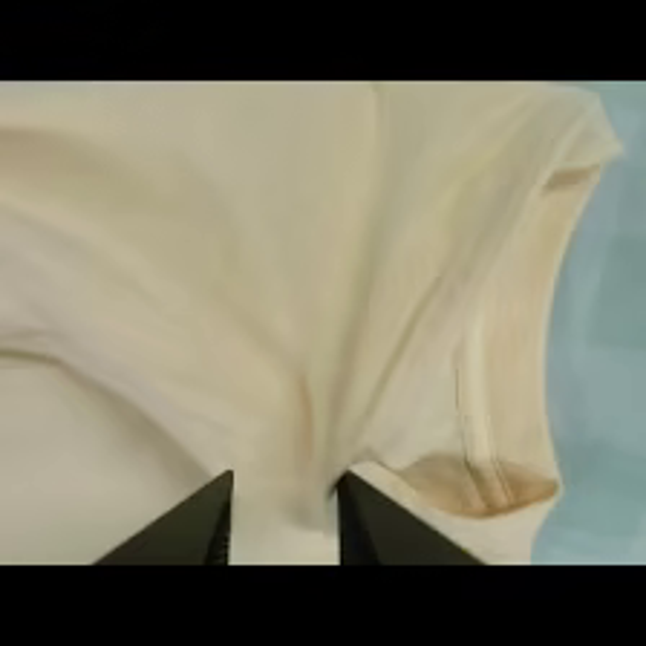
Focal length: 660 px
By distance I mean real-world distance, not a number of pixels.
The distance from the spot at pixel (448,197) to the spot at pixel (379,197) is 2.4 centimetres.
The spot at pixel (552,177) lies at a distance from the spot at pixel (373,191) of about 6.1 centimetres.
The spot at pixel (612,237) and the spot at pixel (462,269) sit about 5.2 centimetres from each other.
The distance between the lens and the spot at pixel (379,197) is 24.0 centimetres.
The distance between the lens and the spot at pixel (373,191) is 24.0 centimetres.
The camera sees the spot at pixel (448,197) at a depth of 23.6 centimetres.
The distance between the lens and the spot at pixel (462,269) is 24.8 centimetres.
